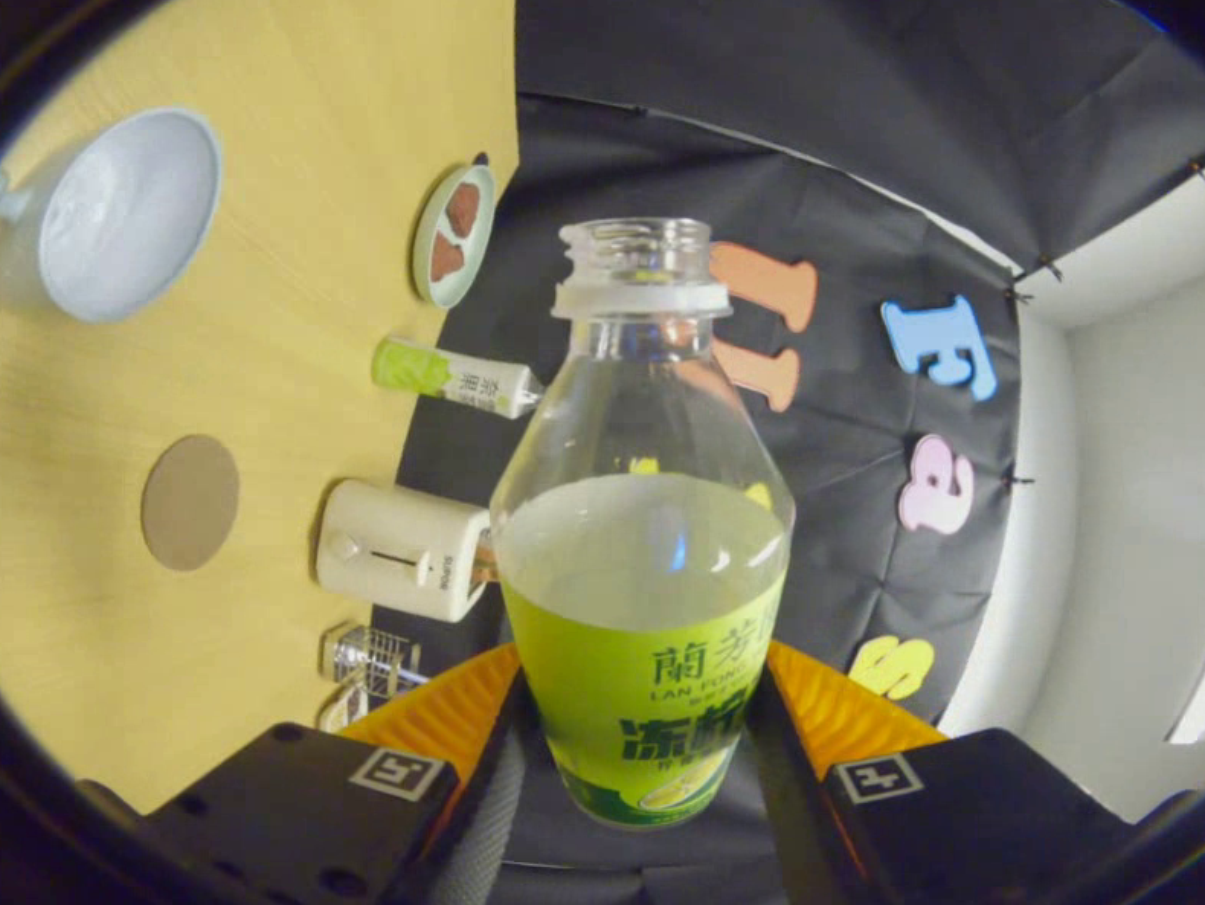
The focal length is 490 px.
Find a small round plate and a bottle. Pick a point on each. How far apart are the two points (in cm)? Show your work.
Small round plate: pixel (443, 292), depth ~ 61.8 cm
Bottle: pixel (639, 498), depth ~ 8.3 cm
Gap in the image plane ~ 38.7 cm
Depth gap = 61.8 - 8.3 = 53.5 cm
Total distance = sqrt(gap in the image plane**2 + depth gap**2) = sqrt(38.7**2 + 53.5**2) = 66.0 cm
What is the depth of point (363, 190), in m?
0.36
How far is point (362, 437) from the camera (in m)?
0.57
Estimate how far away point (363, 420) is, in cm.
56.3
